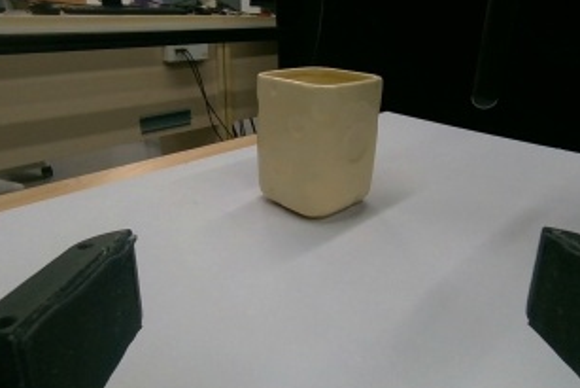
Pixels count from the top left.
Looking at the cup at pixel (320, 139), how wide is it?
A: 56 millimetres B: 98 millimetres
B
